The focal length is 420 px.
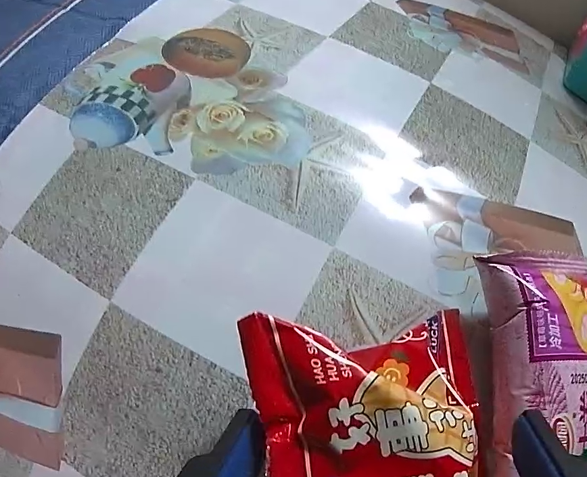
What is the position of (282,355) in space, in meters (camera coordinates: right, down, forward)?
(-0.003, 0.029, 0.102)

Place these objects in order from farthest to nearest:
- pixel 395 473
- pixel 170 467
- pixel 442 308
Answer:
pixel 442 308
pixel 170 467
pixel 395 473

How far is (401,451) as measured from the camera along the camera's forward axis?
93mm

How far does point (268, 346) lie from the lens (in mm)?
104

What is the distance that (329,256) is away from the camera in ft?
0.524

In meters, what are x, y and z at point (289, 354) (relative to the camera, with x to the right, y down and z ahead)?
(-0.001, 0.029, 0.102)

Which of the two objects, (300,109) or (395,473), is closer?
(395,473)

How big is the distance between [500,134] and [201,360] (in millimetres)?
186

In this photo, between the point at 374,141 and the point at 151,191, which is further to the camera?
the point at 374,141

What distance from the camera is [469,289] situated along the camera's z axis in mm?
158

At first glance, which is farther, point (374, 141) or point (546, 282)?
point (374, 141)

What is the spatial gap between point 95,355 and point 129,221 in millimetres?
54

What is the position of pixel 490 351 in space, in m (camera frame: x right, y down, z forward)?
(0.077, 0.044, 0.145)

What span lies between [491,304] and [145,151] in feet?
0.516

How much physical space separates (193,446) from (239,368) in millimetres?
32

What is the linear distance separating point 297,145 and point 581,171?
0.164 metres

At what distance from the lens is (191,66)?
203mm

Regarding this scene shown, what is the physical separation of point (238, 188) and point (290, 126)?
0.041 m

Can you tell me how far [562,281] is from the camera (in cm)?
12.6

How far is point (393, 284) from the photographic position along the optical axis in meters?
0.156

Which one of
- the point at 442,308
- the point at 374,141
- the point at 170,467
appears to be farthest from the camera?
the point at 374,141

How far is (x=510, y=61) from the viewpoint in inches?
9.43

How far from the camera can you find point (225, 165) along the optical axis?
175mm
